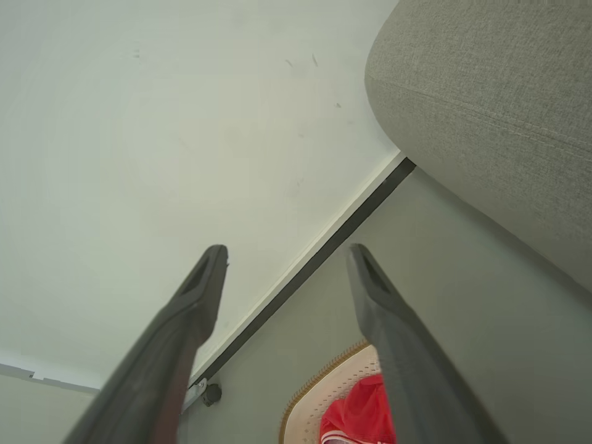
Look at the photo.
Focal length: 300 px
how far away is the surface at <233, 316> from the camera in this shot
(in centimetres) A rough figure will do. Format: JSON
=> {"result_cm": 88}
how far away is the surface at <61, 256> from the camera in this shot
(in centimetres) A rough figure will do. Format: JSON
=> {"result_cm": 68}
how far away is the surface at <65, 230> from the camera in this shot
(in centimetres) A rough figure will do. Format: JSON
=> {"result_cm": 65}
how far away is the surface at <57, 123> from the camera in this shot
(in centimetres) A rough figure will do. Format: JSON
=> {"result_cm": 54}
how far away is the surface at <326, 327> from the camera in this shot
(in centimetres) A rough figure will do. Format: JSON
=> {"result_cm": 72}
